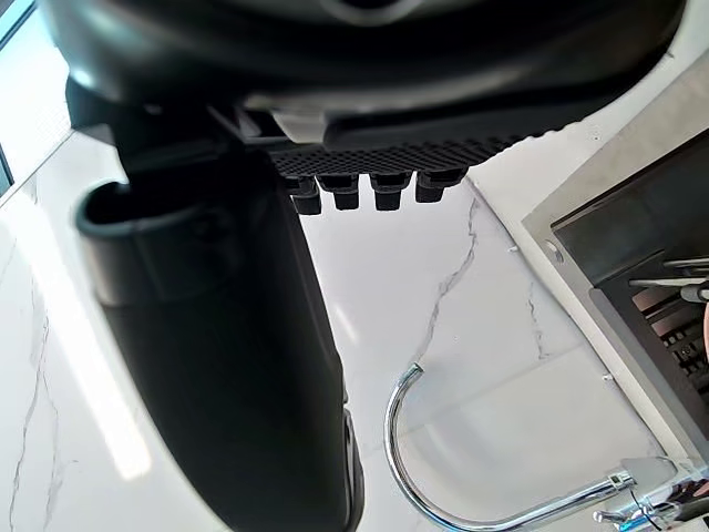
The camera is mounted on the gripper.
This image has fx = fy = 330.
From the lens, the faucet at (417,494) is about 45.6 centimeters away.
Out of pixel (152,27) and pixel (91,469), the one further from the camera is pixel (91,469).
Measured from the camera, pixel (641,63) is 4.8 centimeters away.
